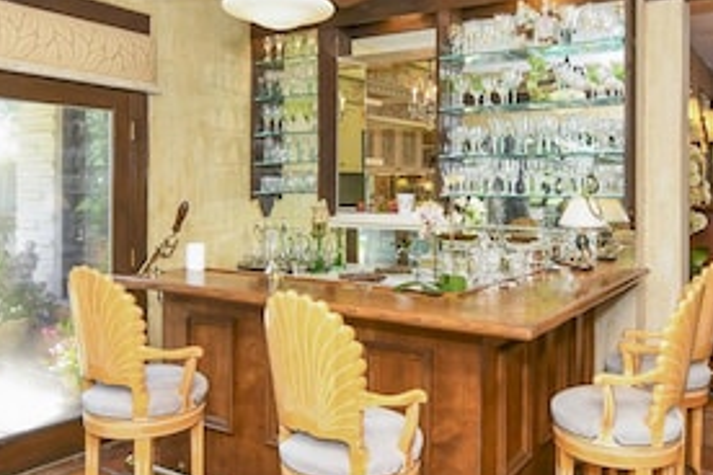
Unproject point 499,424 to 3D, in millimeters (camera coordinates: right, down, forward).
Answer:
(532, 674, 2491)

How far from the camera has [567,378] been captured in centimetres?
314

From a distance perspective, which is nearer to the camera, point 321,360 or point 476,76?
point 321,360

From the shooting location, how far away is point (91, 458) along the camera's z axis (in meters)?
2.73

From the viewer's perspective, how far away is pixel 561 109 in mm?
3817

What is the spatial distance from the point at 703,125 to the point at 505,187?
338 cm

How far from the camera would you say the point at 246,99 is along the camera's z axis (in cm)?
500

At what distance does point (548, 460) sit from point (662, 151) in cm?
187

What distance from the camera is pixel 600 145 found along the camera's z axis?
3678mm

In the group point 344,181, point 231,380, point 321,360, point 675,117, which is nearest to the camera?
point 321,360

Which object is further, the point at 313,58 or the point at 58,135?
the point at 313,58

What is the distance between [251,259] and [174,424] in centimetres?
123

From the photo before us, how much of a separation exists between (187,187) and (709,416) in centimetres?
340

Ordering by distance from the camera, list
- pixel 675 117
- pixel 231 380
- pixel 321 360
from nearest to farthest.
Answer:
pixel 321 360 → pixel 231 380 → pixel 675 117

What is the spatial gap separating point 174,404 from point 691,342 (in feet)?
6.23

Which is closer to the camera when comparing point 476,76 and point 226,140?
point 476,76

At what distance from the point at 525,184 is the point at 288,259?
5.07 feet

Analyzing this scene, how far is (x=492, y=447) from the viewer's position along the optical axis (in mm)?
2475

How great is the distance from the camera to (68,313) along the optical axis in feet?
13.3

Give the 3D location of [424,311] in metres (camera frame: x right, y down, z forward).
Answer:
(0.24, 0.25, 2.34)

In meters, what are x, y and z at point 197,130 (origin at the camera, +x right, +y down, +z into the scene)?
(-1.05, -0.74, 4.62)

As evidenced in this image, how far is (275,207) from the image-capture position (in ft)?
16.5

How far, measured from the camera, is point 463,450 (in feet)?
8.08
